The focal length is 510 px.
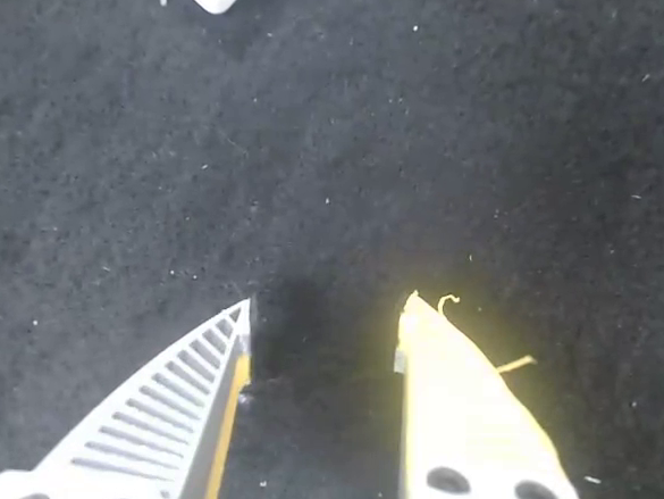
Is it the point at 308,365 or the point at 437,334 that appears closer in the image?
the point at 437,334

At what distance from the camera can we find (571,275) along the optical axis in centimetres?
13.8

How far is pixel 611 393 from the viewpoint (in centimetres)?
14.1

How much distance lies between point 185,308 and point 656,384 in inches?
4.96

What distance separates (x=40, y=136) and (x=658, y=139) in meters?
0.157

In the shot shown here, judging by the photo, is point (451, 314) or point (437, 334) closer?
point (437, 334)

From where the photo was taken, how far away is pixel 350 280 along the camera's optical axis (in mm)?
133

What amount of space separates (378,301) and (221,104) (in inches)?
2.52

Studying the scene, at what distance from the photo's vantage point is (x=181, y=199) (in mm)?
128

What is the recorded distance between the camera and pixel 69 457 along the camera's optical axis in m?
0.075

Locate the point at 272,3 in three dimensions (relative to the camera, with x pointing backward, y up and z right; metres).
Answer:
(-0.127, 0.061, -0.015)

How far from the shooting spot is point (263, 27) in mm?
127

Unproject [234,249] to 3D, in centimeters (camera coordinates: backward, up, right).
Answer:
(-13.0, 0.0, -2.5)

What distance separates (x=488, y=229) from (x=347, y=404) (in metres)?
0.058

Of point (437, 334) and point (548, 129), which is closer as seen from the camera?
point (437, 334)

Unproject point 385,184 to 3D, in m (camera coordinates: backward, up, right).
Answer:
(-0.132, 0.017, 0.014)

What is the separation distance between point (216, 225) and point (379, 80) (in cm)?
5.5

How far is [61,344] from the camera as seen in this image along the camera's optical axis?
12.9 cm

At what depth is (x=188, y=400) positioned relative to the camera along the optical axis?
0.090 metres

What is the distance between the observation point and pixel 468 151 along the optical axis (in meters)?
0.134

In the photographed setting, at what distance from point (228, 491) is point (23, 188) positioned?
0.094 m
